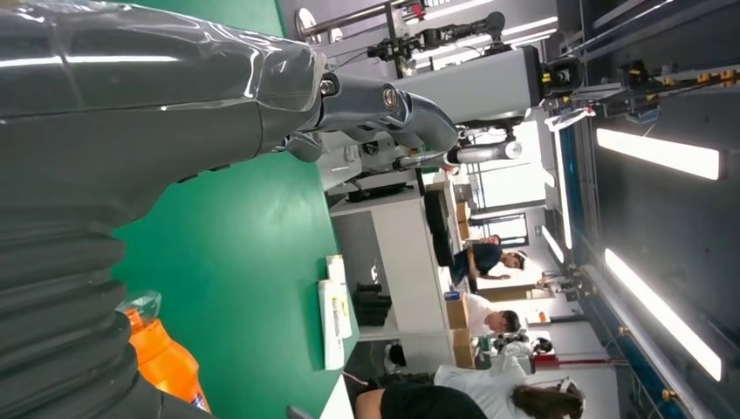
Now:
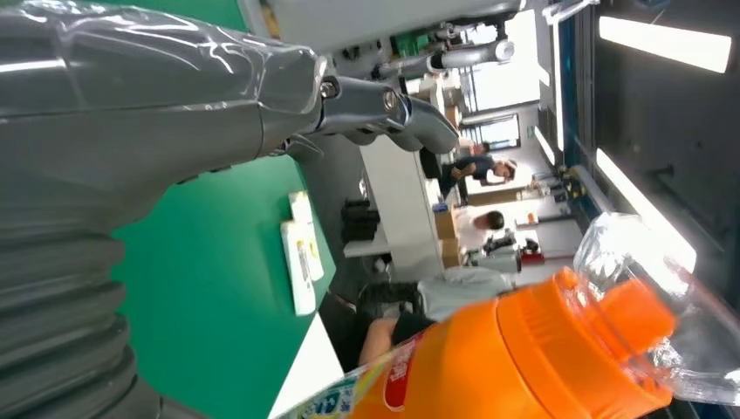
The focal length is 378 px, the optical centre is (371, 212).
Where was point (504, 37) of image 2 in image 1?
[513, 139]
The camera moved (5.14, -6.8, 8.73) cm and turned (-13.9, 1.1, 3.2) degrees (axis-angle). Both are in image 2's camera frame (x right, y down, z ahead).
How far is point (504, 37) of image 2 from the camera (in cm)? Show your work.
Match in image 1: (513, 139)
Lens distortion: small
With the camera's turn undone = (513, 139) rotated by (13.9, -1.1, -3.2) degrees = (509, 30)
Parallax in y = 30 - 37 = -7 px, too small to triangulate
Estimated depth ≈ 152.8 cm
